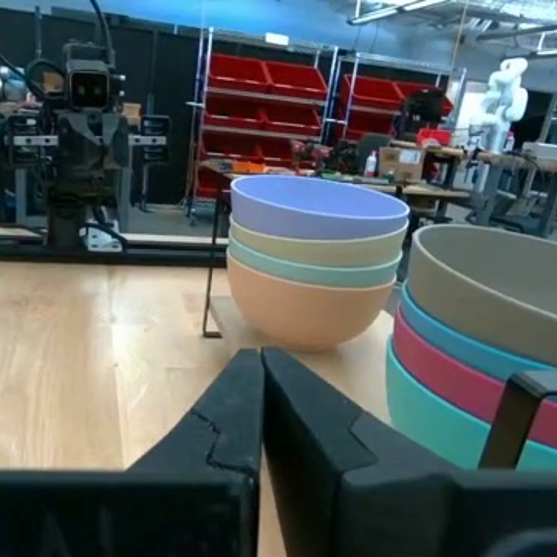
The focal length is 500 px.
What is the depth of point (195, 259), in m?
0.79
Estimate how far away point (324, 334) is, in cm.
38.9
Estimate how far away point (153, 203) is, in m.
4.92
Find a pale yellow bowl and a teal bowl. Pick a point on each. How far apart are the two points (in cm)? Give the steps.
Pale yellow bowl: pixel (362, 252), depth ≈ 36.7 cm
Teal bowl: pixel (338, 277), depth ≈ 36.9 cm
Offset across the image ≈ 2.5 cm
Depth offset = 36.9 - 36.7 = 0.2 cm
Distance = sqrt(offset across the image^2 + depth offset^2) = sqrt(2.5^2 + 0.2^2) = 2.5 cm
